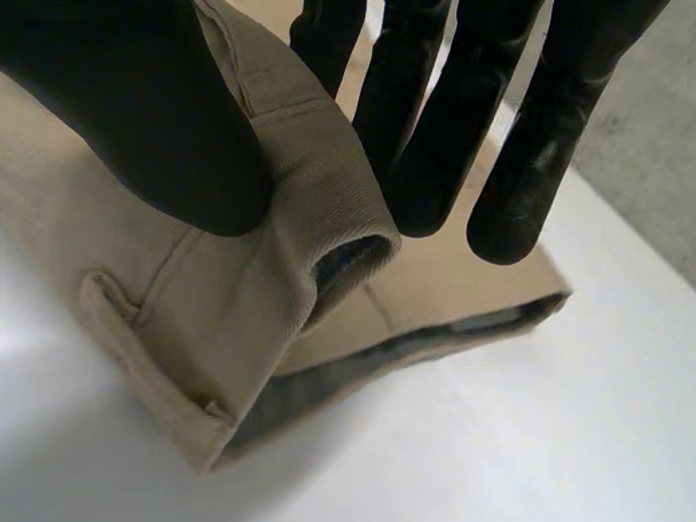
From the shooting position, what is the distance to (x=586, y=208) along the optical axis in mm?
674

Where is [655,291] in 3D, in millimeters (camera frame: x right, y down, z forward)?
(347, 34, 598)

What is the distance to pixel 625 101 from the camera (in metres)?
0.665

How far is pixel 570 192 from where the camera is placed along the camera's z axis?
0.678m

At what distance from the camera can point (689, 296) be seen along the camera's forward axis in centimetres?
63.1

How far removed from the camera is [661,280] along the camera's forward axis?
62.3 centimetres

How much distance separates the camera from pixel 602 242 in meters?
0.625

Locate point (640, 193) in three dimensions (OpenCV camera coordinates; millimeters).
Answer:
(379, -88, 683)

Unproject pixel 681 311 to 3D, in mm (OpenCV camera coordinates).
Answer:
(374, 56, 593)

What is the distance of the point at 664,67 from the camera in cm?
63.3

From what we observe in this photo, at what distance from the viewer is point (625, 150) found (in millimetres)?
680

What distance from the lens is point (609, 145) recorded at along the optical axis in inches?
27.11
